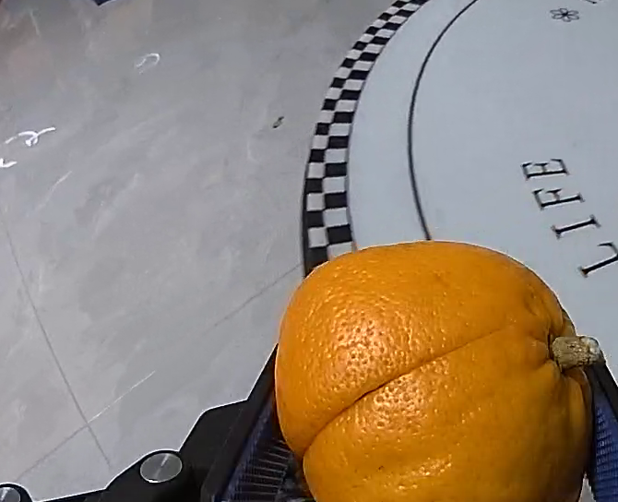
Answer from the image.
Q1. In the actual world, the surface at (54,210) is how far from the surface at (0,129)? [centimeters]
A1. 47.6 centimeters.

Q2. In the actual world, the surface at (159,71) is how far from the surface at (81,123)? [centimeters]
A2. 22.8 centimeters.

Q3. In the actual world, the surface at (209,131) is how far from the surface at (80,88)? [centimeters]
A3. 50.0 centimeters.

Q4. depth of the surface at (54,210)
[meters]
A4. 1.028 meters.

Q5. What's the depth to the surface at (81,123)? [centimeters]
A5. 121.7 centimeters.

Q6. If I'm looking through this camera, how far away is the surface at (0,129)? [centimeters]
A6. 130.2 centimeters.

